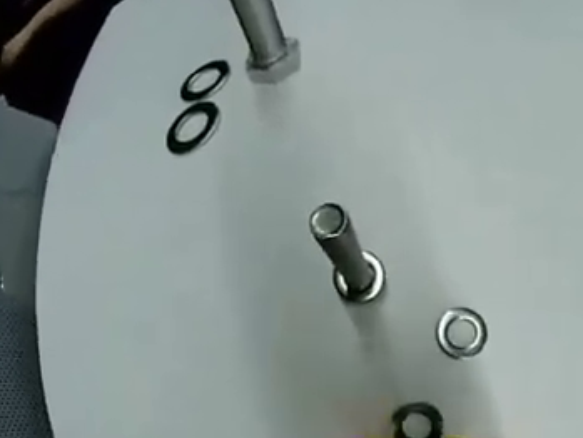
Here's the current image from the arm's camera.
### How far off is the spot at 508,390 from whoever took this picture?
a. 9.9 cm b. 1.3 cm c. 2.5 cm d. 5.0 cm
a

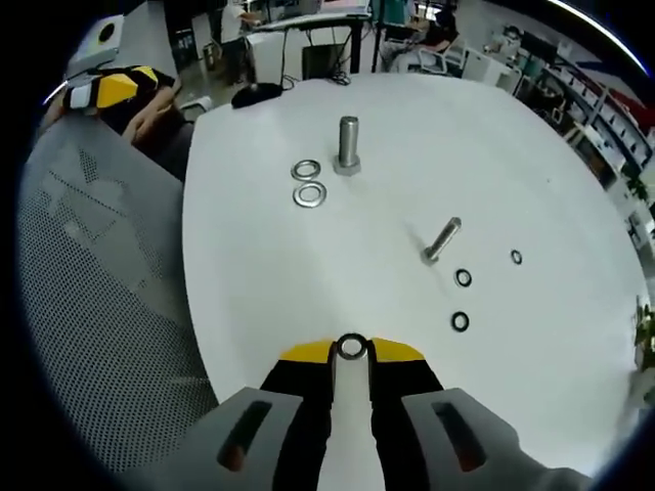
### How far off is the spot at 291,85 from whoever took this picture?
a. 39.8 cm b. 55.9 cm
a

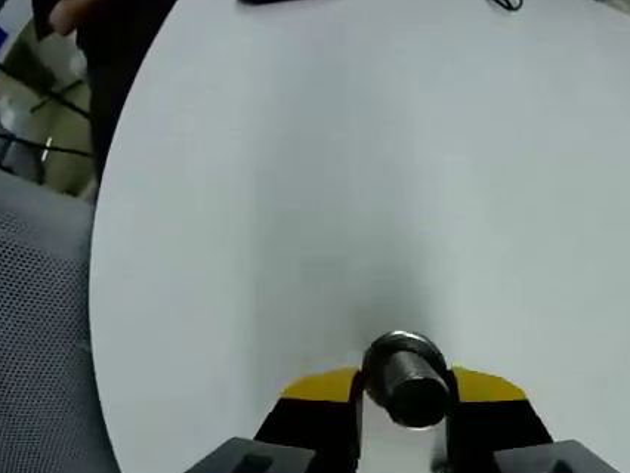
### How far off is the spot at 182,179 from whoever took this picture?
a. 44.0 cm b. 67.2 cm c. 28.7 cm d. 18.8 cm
d

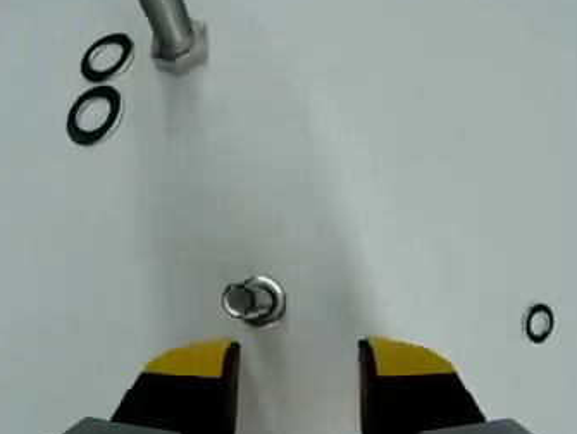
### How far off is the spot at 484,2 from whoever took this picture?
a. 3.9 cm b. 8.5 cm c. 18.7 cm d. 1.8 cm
c

